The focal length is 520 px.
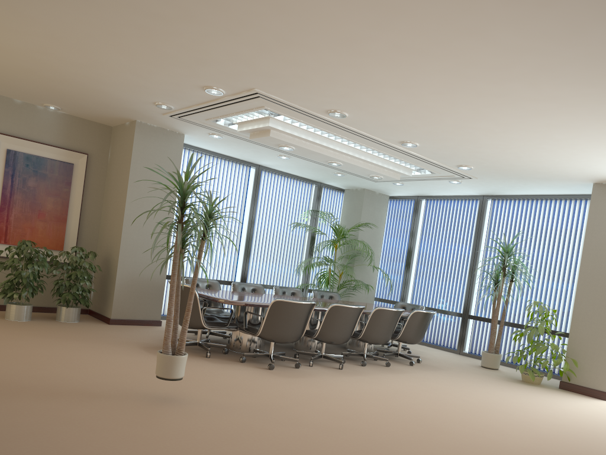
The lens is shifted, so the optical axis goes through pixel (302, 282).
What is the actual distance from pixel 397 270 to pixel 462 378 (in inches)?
169

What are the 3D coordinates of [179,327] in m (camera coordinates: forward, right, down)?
(8.39, -1.98, 0.72)

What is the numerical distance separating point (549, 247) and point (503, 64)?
18.8 feet

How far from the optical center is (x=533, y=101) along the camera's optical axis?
15.5 ft

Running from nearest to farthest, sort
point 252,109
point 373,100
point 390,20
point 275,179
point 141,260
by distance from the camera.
point 390,20
point 373,100
point 252,109
point 141,260
point 275,179

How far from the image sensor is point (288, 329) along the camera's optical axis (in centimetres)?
622

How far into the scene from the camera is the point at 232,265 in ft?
32.8

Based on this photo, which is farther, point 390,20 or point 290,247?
point 290,247

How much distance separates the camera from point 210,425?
12.8ft

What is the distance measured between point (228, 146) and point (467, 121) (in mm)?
4315

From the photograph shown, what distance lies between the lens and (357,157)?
765 cm

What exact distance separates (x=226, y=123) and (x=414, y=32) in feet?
12.9

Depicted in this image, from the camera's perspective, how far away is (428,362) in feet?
27.6

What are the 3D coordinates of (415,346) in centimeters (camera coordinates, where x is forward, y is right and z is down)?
(1027, 222, 124)

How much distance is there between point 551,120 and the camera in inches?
204

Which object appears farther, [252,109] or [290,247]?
[290,247]

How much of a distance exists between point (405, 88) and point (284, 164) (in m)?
4.89

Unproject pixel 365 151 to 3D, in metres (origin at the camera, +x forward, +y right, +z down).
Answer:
(7.64, 0.91, -1.92)

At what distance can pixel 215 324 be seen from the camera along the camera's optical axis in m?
6.44

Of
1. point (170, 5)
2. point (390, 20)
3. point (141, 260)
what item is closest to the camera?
point (390, 20)

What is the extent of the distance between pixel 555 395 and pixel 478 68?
4.81m

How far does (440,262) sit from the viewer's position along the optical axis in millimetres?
10564
